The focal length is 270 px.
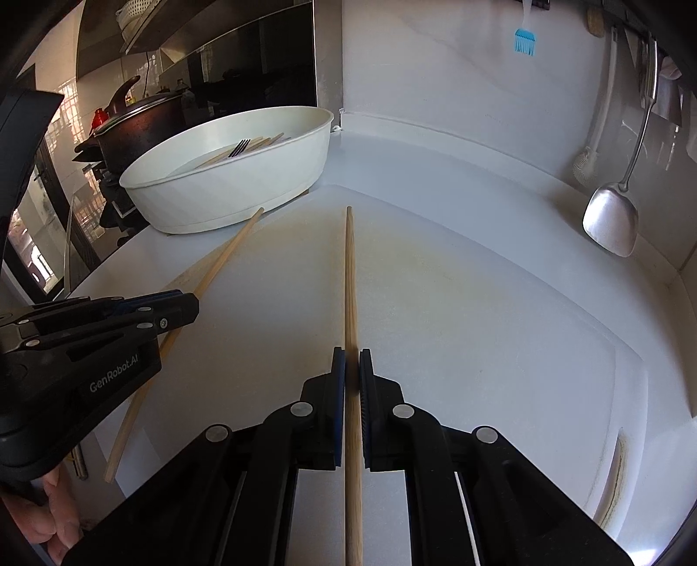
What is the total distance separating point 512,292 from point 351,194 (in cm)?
18.2

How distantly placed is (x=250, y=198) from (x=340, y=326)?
6.10 inches

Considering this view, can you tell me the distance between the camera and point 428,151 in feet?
1.300

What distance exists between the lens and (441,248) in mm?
208

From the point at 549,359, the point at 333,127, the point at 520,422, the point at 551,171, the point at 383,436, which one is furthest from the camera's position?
the point at 333,127

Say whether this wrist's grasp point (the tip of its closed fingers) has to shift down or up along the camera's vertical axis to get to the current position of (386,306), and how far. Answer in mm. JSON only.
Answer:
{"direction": "up", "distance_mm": 31}

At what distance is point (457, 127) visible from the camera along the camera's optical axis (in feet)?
1.180

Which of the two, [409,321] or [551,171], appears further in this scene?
[551,171]

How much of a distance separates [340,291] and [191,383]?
112 millimetres

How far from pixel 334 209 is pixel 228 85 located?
2.070ft

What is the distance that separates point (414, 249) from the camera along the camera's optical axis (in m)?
0.205

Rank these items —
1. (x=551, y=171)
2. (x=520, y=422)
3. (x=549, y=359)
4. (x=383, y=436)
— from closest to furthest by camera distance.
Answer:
(x=383, y=436) → (x=520, y=422) → (x=549, y=359) → (x=551, y=171)

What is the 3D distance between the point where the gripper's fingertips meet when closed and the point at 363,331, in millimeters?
33

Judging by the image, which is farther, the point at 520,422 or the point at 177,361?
the point at 177,361

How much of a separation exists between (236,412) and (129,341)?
0.072m

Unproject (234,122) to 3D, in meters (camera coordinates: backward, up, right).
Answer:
(-0.360, 0.301, -0.200)

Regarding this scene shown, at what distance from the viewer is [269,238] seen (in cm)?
21.8

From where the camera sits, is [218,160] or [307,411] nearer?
[307,411]

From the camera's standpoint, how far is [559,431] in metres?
0.107

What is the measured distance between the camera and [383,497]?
3.82 inches

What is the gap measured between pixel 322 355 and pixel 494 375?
0.101m

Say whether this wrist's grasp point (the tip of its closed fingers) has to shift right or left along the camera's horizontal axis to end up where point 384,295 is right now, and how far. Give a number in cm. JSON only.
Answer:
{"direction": "right", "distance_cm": 2.2}

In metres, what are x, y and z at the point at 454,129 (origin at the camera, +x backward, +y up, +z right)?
(-0.366, 0.284, 0.177)

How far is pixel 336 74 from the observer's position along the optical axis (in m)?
0.385

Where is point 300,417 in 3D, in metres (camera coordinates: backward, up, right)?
(-0.072, -0.035, -0.015)

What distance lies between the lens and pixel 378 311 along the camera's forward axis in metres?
0.166

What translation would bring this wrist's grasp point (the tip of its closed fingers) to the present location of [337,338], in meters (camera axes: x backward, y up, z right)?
(-0.025, 0.013, -0.008)
